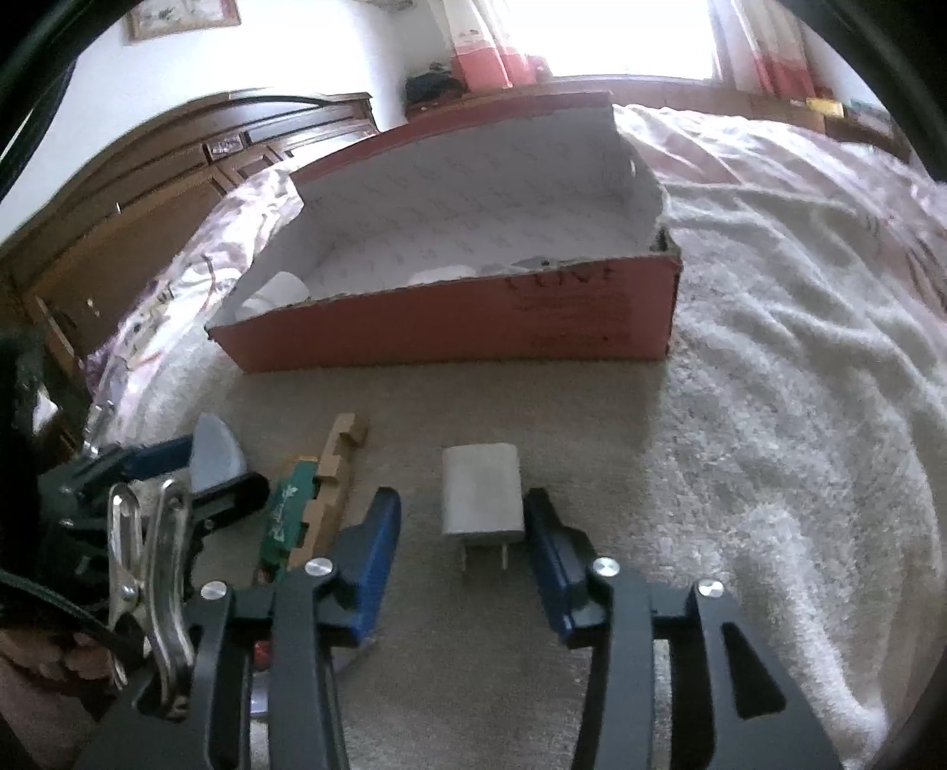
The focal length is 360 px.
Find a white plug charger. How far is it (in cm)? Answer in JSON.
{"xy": [483, 498], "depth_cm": 10.5}
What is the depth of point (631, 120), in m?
0.344
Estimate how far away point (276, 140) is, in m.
1.022
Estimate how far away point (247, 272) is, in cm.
23.6
